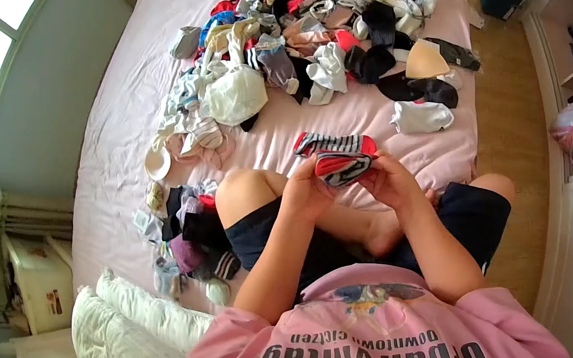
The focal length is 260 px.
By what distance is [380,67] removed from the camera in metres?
0.601

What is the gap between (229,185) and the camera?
546 mm

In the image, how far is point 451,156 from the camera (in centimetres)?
53.3

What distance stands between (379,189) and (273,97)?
1.323 feet

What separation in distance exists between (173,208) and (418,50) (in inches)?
32.24

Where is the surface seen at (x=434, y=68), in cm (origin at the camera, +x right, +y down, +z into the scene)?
(37.1, -28.4, 54.1)

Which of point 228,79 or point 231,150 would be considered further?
point 231,150

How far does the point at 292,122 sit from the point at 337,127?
0.123 meters

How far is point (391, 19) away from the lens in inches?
22.69

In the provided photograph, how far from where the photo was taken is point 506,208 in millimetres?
441

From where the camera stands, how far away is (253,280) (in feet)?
1.242

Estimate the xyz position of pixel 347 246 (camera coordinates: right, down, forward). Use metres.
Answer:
(0.138, 0.160, 0.584)

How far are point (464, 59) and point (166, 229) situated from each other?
3.178ft

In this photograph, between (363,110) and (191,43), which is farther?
(191,43)

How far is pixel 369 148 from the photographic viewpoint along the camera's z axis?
1.941ft

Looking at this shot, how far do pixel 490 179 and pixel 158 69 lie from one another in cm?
111.9

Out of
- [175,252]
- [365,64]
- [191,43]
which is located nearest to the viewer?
[365,64]

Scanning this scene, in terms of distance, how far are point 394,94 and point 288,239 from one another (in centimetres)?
46.0

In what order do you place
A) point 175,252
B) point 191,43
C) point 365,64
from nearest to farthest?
point 365,64 → point 175,252 → point 191,43

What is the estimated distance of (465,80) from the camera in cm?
55.2

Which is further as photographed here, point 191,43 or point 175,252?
point 191,43

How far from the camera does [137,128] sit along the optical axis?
0.808 m

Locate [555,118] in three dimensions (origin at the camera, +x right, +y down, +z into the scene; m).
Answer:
(1.154, -0.248, 0.643)
